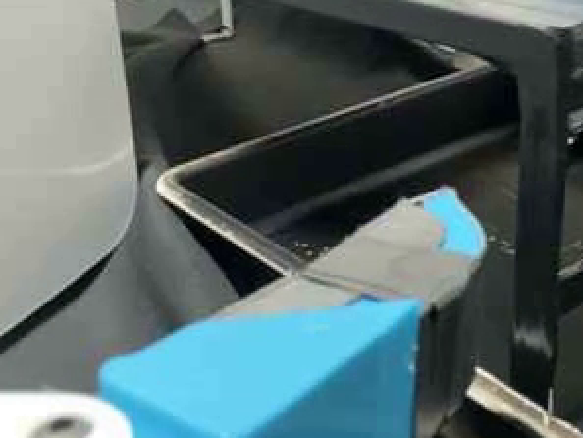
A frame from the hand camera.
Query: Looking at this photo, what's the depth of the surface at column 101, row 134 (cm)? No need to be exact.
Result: 41 centimeters.
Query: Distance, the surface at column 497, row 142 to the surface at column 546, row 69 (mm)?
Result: 338 millimeters.
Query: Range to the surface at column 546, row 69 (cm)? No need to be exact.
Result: 25 centimeters.
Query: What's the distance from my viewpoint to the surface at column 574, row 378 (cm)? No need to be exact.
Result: 37 centimeters.
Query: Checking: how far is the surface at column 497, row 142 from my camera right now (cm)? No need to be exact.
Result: 58 centimeters.
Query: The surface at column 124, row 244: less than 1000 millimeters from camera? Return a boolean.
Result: True
